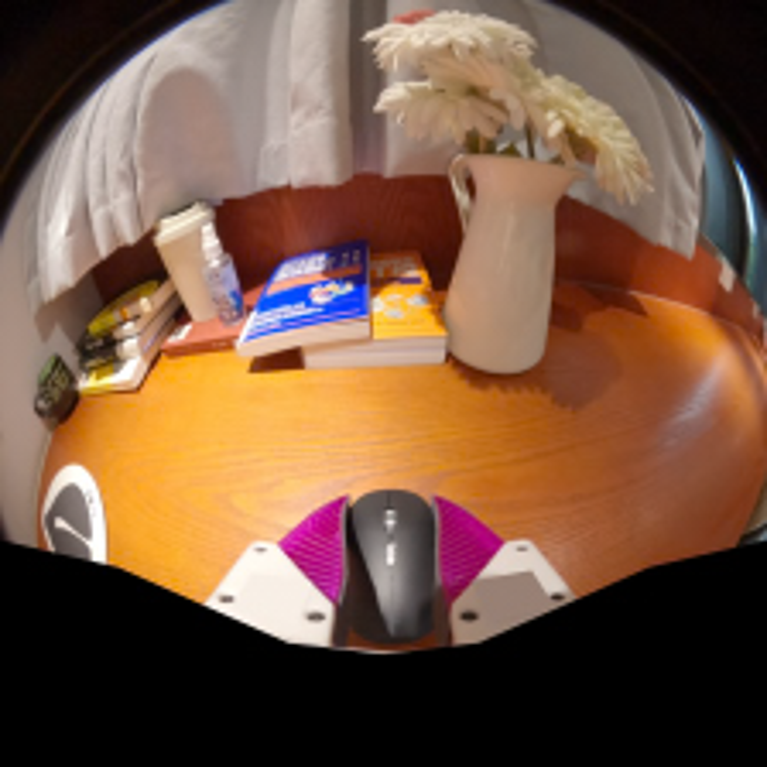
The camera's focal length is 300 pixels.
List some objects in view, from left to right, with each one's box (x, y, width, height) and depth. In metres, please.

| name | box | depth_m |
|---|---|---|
| white paper cup | [154, 202, 62, 120] | 0.275 |
| red book | [161, 288, 99, 68] | 0.345 |
| clear spray bottle | [202, 223, 41, 102] | 0.301 |
| blue book | [236, 240, 134, 116] | 0.320 |
| yellow book | [301, 250, 148, 120] | 0.306 |
| white pitcher vase | [445, 154, 137, 219] | 0.258 |

